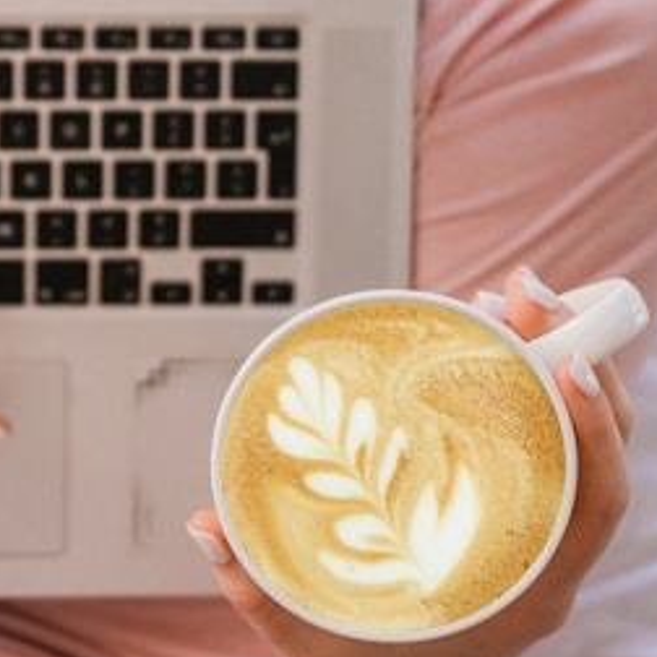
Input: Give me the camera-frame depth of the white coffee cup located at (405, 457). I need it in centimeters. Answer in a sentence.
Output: The camera is separated from the white coffee cup located at (405, 457) by 75.8 cm.
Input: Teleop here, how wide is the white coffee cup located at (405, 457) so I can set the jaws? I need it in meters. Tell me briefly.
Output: The white coffee cup located at (405, 457) measures 0.098 m across.
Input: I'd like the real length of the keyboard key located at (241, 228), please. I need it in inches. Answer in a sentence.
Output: Lengthwise, the keyboard key located at (241, 228) comes in at around 1.4 in.
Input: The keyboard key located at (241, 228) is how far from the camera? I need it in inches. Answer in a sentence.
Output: The keyboard key located at (241, 228) has a depth from the camera of 38.1 in.
